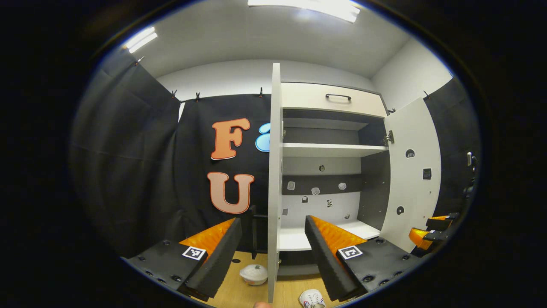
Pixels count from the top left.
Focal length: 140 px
the point at x=324, y=246 depth from viewpoint	7.7 centimetres
the point at x=200, y=244 depth from viewpoint	7.6 centimetres
the point at x=225, y=194 depth from viewpoint	89.3 centimetres
the point at x=181, y=136 depth from viewpoint	90.8 centimetres
the point at x=299, y=149 depth from viewpoint	50.5 centimetres
